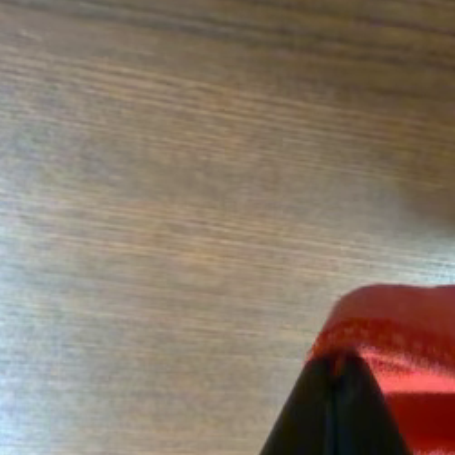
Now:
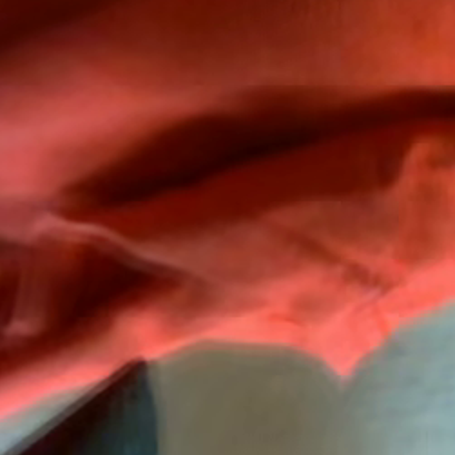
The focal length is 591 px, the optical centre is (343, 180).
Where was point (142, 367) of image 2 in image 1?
on the gripper
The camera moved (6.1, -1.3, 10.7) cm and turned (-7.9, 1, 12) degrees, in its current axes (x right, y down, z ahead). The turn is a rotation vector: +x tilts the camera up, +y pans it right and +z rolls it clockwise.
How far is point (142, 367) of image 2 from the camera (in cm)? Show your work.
Same point in image 1: it moves with the camera, so can't triangulate
Depth by eye ≈ 8.9 cm
